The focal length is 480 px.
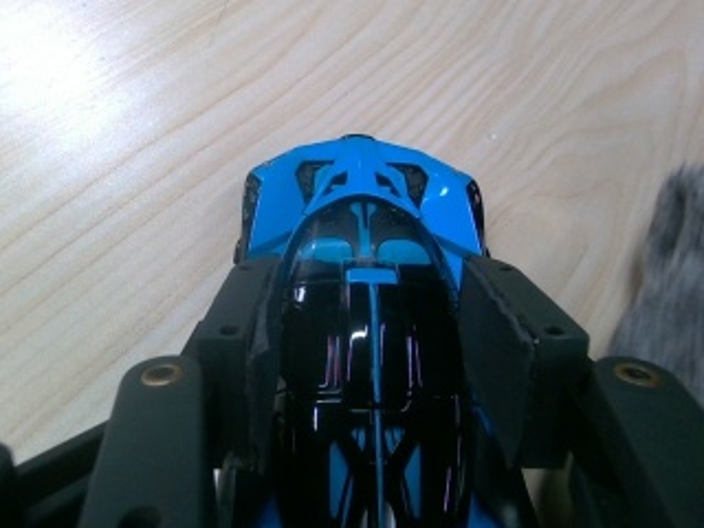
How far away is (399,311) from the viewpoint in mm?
93

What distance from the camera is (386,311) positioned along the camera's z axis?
0.302ft

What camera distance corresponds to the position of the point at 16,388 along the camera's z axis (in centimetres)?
11.9

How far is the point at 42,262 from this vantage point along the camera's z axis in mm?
137

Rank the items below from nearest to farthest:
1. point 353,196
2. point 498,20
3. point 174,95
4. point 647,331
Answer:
point 353,196, point 647,331, point 174,95, point 498,20

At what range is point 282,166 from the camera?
0.423 ft

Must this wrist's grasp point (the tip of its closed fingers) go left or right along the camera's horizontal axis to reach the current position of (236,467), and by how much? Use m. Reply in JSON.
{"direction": "left", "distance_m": 0.022}

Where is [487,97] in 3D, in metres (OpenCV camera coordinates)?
(0.054, -0.067, 0.195)

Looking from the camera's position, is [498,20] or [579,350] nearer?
[579,350]

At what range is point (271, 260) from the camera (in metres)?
0.095

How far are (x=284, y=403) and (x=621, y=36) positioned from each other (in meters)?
0.237

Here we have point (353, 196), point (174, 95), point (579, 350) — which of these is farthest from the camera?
point (174, 95)

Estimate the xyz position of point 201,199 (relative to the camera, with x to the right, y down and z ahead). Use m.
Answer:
(-0.050, -0.021, 0.155)

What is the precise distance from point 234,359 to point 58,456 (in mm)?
26

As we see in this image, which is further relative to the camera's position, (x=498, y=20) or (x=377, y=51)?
(x=498, y=20)

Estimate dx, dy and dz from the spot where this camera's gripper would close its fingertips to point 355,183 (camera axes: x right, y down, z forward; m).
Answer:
(-0.003, -0.028, 0.011)

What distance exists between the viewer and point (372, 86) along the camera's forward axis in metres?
0.191

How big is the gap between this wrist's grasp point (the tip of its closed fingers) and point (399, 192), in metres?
0.029

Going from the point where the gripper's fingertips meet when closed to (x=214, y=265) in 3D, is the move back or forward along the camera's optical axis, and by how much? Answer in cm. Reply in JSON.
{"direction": "forward", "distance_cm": 3.0}

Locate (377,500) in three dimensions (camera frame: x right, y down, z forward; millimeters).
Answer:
(4, 38, 77)

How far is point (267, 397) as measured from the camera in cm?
8.1

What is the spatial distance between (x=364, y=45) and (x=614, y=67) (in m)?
0.111

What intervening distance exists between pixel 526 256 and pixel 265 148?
9.7 cm

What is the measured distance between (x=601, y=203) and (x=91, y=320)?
17.2 centimetres

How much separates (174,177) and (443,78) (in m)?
0.115

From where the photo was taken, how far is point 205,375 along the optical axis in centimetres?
6.8

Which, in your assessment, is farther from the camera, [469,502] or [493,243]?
[493,243]
